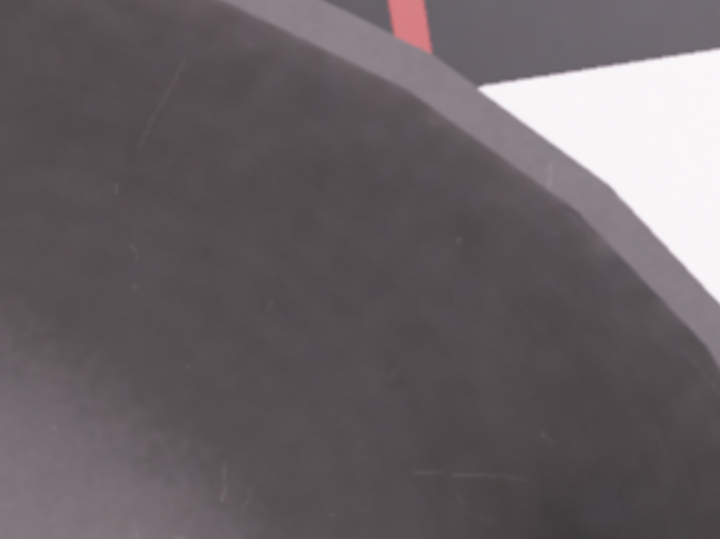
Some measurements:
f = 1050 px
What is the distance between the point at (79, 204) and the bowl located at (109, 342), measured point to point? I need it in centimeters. My estimate is 1.9 cm.
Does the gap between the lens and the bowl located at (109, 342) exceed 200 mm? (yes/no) no
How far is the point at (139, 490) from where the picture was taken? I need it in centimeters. It's 14.2 cm away.
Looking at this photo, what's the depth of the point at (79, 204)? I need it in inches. It's about 4.7 in away.
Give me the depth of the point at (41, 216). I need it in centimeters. It's roughly 12.0 cm from the lens.
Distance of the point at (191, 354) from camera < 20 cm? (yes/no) yes
